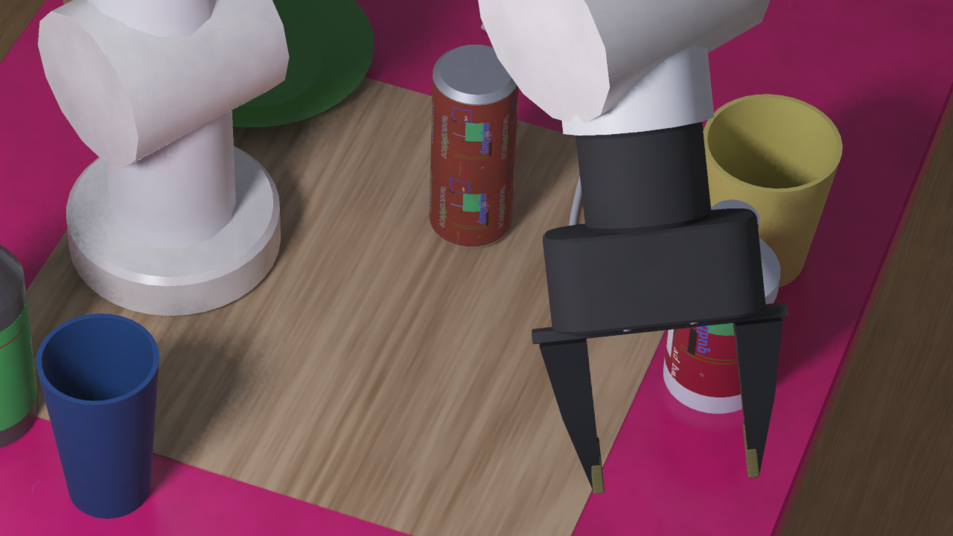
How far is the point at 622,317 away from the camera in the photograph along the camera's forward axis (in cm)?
157.7

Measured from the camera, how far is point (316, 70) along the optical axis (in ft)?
6.870

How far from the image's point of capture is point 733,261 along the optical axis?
1.573m

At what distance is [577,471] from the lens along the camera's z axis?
6.123 feet

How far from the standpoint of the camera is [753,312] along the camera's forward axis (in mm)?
1581

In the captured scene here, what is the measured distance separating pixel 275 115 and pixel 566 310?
1.693 feet

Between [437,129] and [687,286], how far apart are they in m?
0.388

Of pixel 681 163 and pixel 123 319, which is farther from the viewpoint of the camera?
pixel 123 319

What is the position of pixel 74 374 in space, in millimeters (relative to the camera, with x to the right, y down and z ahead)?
(-233, 61, 1809)

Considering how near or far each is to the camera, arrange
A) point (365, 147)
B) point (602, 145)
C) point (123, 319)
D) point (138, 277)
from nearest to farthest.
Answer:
point (602, 145), point (123, 319), point (138, 277), point (365, 147)

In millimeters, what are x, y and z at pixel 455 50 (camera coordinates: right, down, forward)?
(-13, -133, 1920)

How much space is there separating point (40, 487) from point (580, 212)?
0.401m

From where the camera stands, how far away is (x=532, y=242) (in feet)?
6.547

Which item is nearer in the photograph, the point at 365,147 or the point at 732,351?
the point at 732,351

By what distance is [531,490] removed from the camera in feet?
6.087

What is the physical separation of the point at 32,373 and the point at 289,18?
0.382 m

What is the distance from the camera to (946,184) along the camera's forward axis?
126.40 inches
